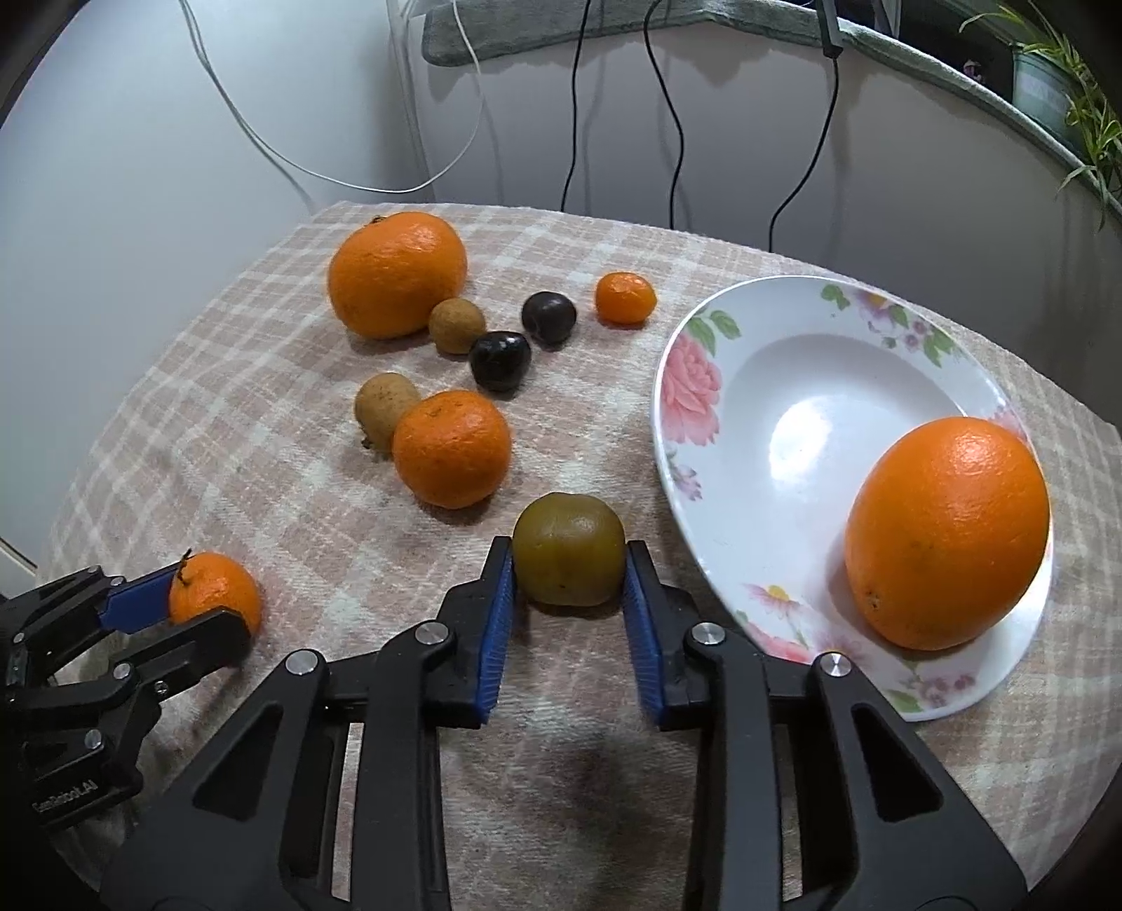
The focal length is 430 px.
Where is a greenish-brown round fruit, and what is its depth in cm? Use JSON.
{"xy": [570, 545], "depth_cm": 10.7}
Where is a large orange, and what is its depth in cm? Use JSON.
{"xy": [925, 507], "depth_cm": 7.4}
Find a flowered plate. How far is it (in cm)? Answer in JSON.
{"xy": [785, 384], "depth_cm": 15.7}
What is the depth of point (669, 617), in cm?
8.6
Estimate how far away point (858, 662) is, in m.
0.081
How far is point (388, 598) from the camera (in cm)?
12.3
